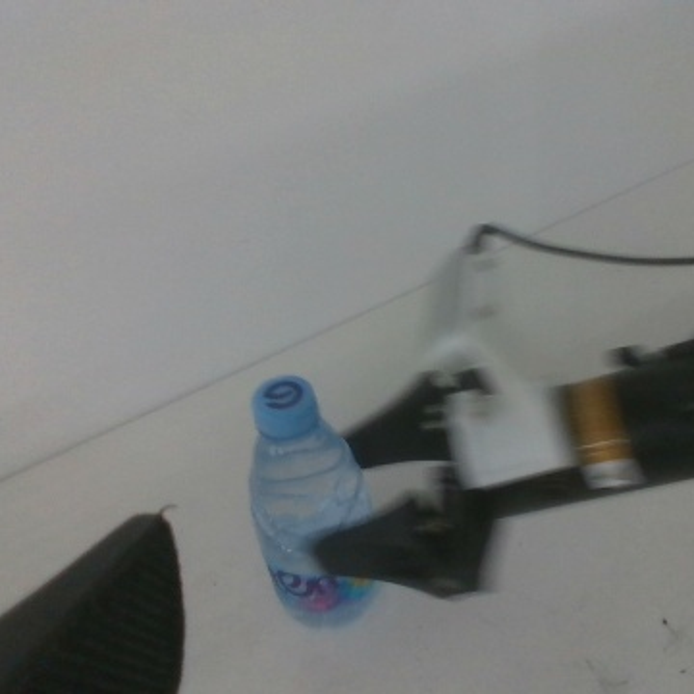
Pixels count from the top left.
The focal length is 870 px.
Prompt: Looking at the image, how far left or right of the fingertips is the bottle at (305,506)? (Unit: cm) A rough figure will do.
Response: Left 6 cm

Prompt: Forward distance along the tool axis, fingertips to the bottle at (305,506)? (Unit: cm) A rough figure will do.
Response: About 28 cm

